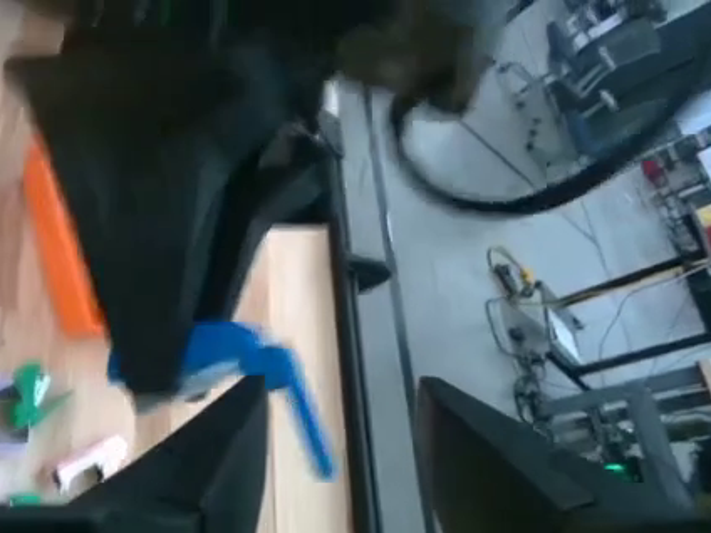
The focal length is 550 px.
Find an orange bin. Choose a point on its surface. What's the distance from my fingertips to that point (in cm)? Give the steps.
Where the fingertips would meet: at (345, 396), depth ≈ 10.9 cm
Orange bin: at (69, 287), depth ≈ 36.6 cm
Ahead = object depth − fingertip depth = 36.6 − 10.9 = 25.7 cm
Right of the fingertips ≈ -16.0 cm
Down from the fingertips ≈ -2.9 cm
Total distance = √(ahead² + right² + down²) = √(25.7² + (-16.0)² + (-2.9)²) = 30.4 cm
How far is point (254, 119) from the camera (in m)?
0.130
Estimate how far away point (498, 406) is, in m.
2.706
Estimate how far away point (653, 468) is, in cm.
240.8
